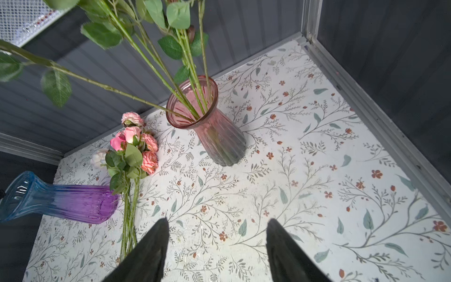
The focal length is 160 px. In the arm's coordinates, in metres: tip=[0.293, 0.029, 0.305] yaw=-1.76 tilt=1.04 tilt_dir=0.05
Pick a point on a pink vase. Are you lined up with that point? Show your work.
Pink vase: pixel (221, 137)
Where the gripper would land if it went straight down: (267, 232)
Error right in the image ≈ -0.053 m
Error up in the image ≈ 0.158 m
Image right, in the arm's axes = (cos(yaw), sin(yaw)) = (cos(-1.76), sin(-1.76)) = (-0.188, -0.982)
Image up, in the arm's axes = (-sin(yaw), cos(yaw)) = (0.982, -0.188)
Move = error right × image right + error up × image up = -0.053 × (-0.188, -0.982) + 0.158 × (0.982, -0.188) = (0.165, 0.022) m
New position = tip + move = (0.293, 0.029) + (0.165, 0.022) = (0.458, 0.051) m
Distance to move = √(0.165² + 0.022²) = 0.166 m
Lined up (within 0.02 m)? 0.166 ≥ 0.02, so no
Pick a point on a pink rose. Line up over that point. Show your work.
Pink rose: pixel (149, 166)
Where the gripper would land if it went straight down: (267, 232)
Error right in the image ≈ -0.321 m
Error up in the image ≈ 0.171 m
Image right, in the arm's axes = (cos(yaw), sin(yaw)) = (cos(-1.76), sin(-1.76)) = (-0.188, -0.982)
Image up, in the arm's axes = (-sin(yaw), cos(yaw)) = (0.982, -0.188)
Move = error right × image right + error up × image up = -0.321 × (-0.188, -0.982) + 0.171 × (0.982, -0.188) = (0.228, 0.283) m
New position = tip + move = (0.293, 0.029) + (0.228, 0.283) = (0.521, 0.312) m
Distance to move = √(0.228² + 0.283²) = 0.363 m
Lined up before the move (within 0.02 m)? 0.363 ≥ 0.02, so no
